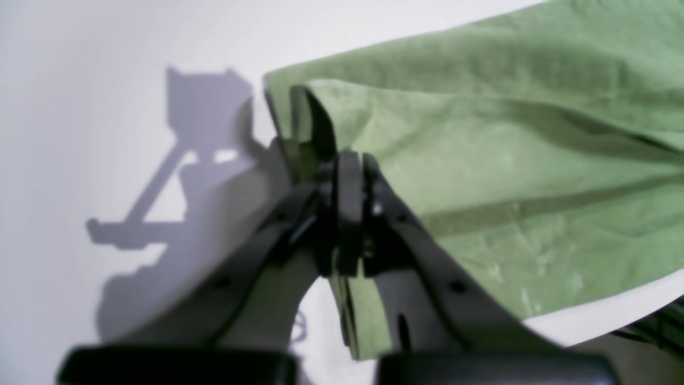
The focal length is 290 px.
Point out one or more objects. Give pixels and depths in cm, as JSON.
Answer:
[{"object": "T-shirt", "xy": [481, 161], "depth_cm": 17.1}]

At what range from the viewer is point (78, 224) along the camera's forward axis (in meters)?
0.169

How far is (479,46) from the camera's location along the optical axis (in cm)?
16.8

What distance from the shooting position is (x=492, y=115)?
171 millimetres

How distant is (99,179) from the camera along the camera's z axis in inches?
6.56

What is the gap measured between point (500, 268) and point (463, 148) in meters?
0.075

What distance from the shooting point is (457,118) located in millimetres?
170

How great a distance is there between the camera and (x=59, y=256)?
0.171 meters

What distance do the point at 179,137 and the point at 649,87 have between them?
28.1cm

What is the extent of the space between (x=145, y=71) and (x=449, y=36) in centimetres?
17.3

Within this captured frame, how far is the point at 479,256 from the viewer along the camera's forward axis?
17.3 cm

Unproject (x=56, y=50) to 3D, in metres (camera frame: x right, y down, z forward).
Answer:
(-0.160, -0.080, 0.156)

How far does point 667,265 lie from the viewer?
179mm

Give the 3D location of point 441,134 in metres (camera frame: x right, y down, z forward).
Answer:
(0.055, -0.036, 0.169)

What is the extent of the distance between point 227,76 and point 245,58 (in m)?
0.014
